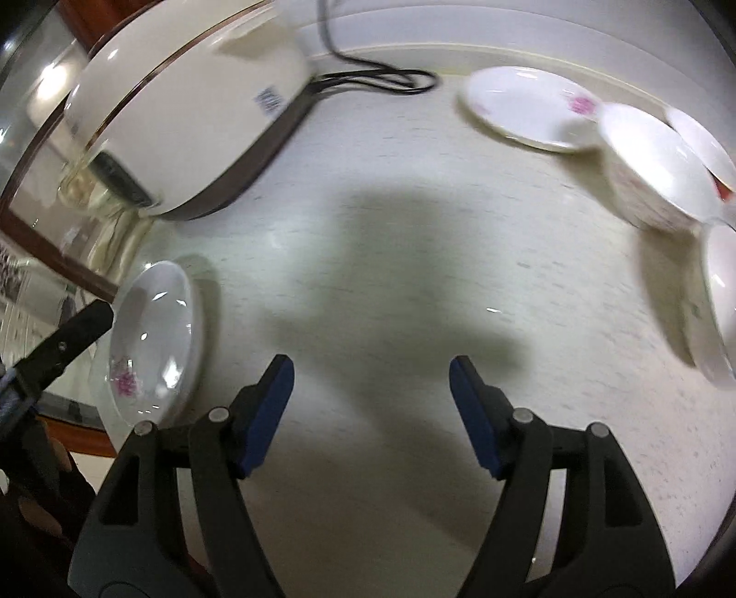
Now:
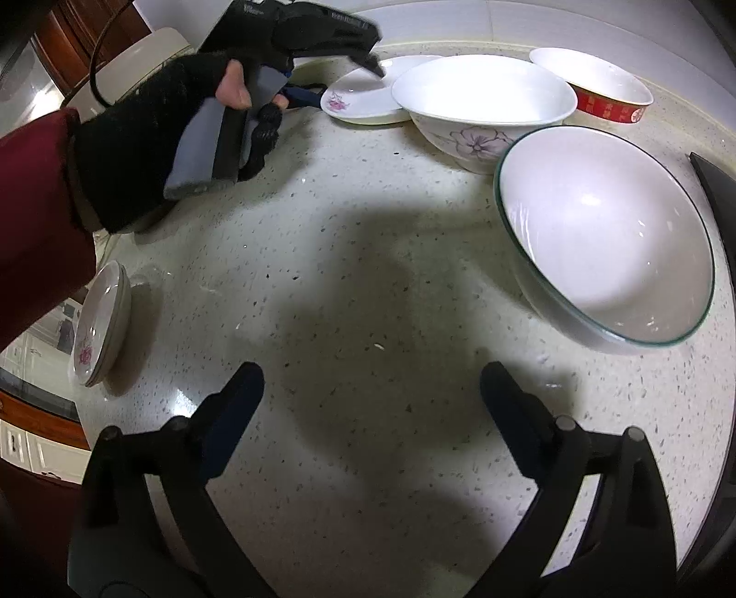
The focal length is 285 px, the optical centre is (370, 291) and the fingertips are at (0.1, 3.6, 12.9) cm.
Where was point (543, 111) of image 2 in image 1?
[693, 198]
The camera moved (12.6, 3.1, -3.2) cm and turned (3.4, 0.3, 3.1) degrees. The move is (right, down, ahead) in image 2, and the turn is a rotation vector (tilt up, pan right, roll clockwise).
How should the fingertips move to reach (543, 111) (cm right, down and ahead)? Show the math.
In image 1: (693, 198)
Lens distortion: too large to triangulate
Depth by eye: about 11.4 cm
Right of the camera: about 9.8 cm
Down from the camera: about -10.2 cm
From the fingertips = (right, down, depth) - fingertips = (9.8, -10.2, 11.4) - (0.1, 3.6, 12.9) = (9.7, -13.8, -1.5) cm
Between the fingers? no
